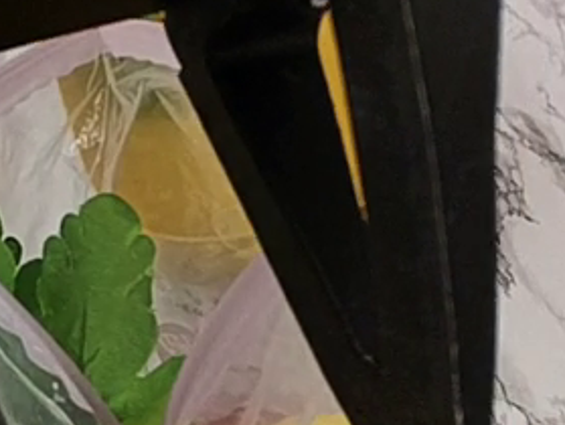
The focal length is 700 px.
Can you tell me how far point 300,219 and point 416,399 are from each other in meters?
0.027

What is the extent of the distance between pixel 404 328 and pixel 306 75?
1.63 inches

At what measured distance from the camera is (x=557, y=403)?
0.413 metres

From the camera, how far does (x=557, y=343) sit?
0.428 meters

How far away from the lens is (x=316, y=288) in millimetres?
82

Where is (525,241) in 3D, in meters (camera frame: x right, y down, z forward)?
(0.164, 0.019, 0.454)

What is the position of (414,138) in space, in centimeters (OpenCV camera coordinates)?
(1.1, -0.6, 5.7)

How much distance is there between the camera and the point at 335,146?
0.089 m

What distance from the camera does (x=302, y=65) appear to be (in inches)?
3.76

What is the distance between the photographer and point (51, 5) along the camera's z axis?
0.091 metres

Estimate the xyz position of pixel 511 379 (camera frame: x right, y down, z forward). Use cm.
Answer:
(14.5, 10.3, 41.6)

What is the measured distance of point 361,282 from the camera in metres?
0.080

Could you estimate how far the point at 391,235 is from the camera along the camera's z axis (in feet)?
0.210

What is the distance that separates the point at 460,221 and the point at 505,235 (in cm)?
41.9

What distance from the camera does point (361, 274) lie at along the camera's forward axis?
0.265 feet
